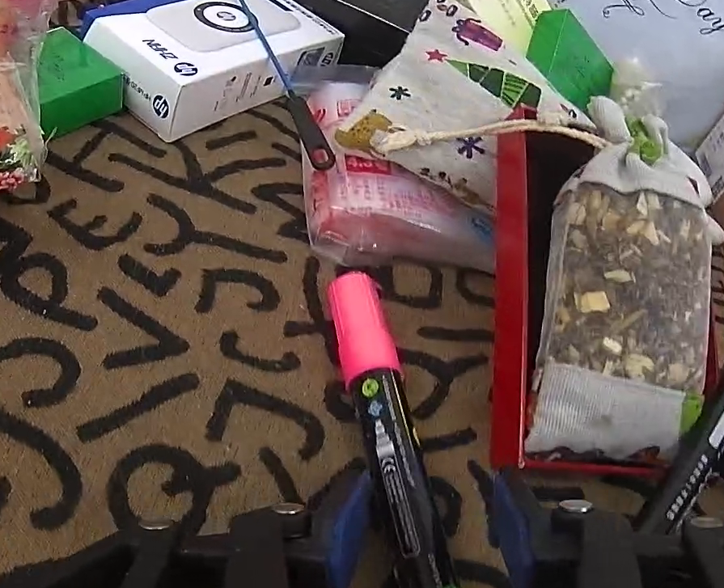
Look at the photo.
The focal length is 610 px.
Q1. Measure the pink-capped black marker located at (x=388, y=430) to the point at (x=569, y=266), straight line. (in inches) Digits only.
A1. 3.2

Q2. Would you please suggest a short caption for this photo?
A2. Gripper above a cluttered lettered cloth

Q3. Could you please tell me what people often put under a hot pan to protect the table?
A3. A trivet or heatproof mat

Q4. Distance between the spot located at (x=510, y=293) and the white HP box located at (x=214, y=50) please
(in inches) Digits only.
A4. 6.5

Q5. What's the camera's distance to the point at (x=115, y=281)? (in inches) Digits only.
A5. 7.5

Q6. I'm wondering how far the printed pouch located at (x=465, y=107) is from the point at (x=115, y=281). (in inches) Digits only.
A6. 6.0

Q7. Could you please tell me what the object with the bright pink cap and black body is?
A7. It is a chunky marker pen.

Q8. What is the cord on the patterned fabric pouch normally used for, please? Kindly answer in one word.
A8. Closing

